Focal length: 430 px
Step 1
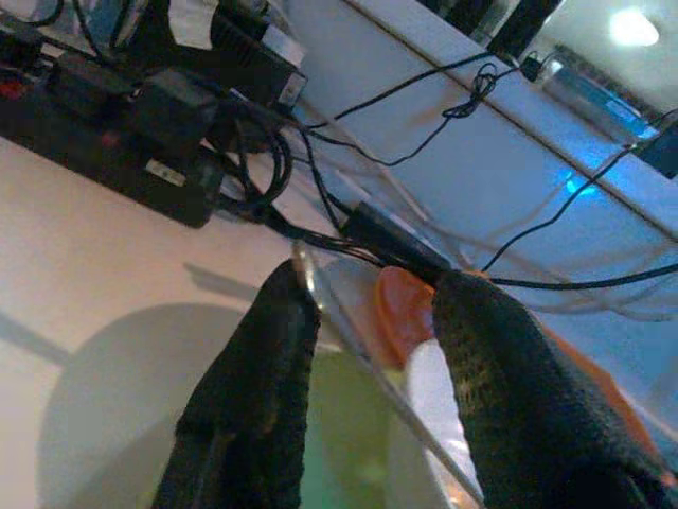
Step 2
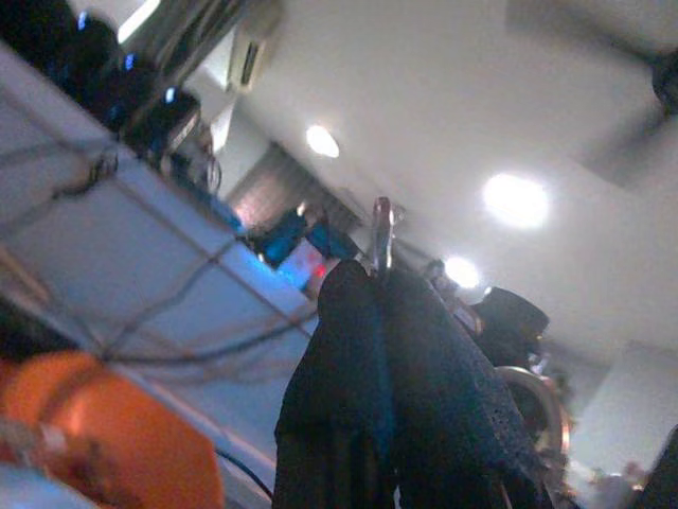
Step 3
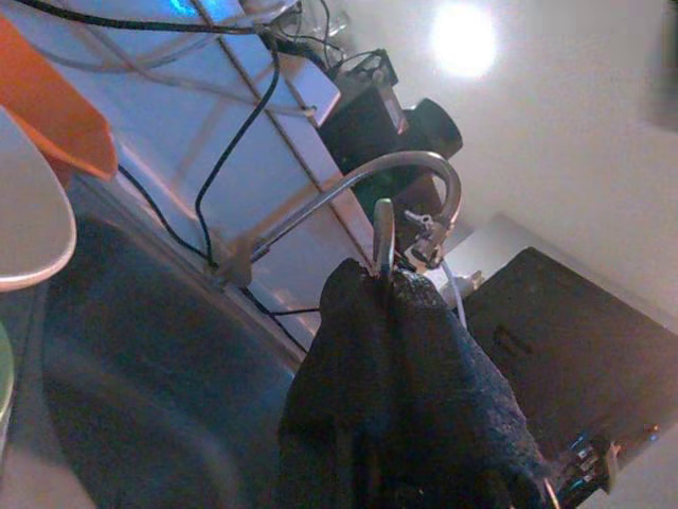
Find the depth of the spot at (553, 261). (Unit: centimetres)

72.7

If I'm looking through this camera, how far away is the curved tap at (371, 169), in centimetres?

57.2

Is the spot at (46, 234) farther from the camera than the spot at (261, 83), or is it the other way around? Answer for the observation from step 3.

spot at (261, 83)

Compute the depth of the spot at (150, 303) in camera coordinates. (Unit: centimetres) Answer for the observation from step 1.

21.0

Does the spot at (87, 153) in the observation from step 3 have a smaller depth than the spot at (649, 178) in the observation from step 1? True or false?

true

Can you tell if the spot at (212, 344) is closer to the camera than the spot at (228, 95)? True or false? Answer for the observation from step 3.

false

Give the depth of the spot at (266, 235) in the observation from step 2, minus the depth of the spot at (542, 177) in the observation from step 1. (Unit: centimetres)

13.5

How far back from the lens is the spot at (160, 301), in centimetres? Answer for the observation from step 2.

49.8

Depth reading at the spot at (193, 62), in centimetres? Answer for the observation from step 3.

46.2

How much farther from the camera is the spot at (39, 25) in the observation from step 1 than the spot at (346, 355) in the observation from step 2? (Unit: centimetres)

31.0

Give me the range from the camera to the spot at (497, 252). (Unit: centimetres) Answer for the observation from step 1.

48.4

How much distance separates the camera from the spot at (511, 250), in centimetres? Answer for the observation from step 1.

48.1

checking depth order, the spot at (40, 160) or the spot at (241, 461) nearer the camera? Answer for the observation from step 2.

spot at (40, 160)

